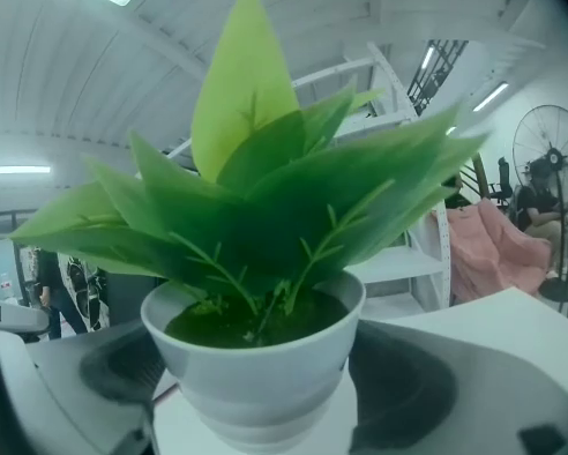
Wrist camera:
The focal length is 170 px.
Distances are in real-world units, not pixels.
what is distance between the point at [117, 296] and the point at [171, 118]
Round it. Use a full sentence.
The straight-line distance between the point at [117, 296] and the point at [171, 118] is 239 cm.
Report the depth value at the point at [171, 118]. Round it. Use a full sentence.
Along the camera's viewing axis, the point at [171, 118] is 188 cm out.
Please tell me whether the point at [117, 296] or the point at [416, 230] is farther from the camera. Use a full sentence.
In this photo, of the point at [117, 296] and the point at [416, 230], the more distant one is the point at [416, 230].
